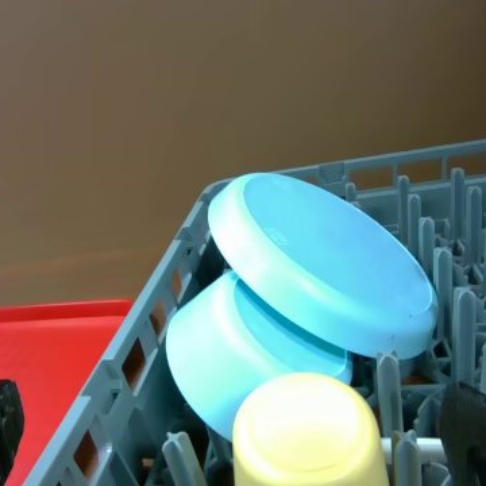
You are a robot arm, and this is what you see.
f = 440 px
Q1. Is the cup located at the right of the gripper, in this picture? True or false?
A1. true

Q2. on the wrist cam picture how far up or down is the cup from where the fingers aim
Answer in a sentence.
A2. The gripper's vertical error to the cup, expressed in its own frame, is 64 millimetres down.

